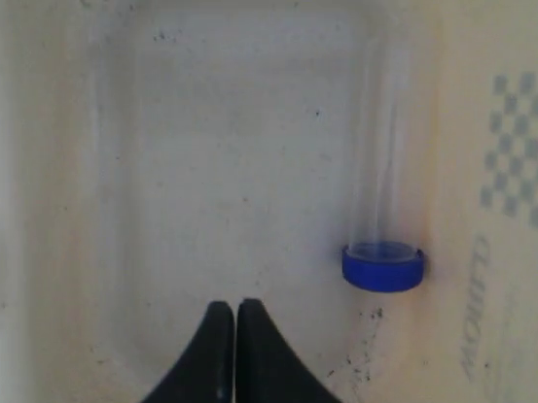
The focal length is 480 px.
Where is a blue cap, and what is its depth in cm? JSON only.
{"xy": [377, 267], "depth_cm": 20.2}
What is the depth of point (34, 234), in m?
0.18
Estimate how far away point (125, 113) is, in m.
0.22
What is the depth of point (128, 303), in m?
0.24
